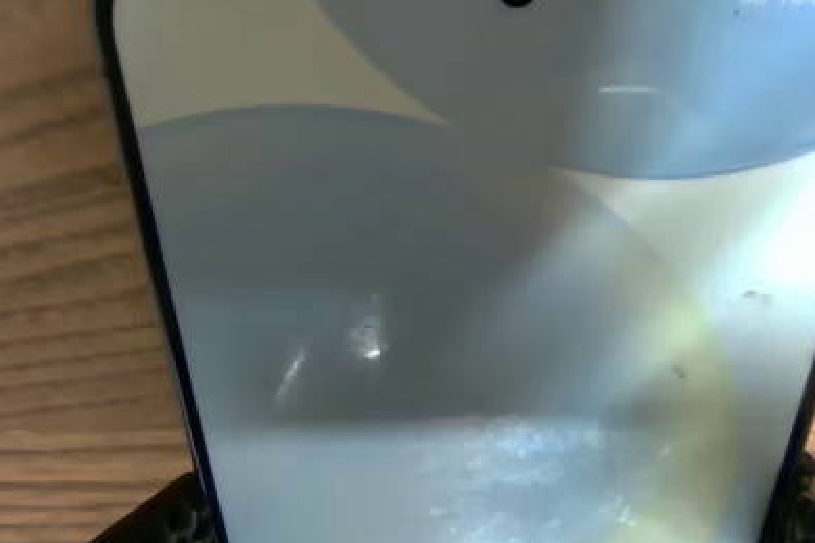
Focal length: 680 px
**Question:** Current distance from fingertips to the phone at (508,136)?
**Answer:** Around 5.6 centimetres

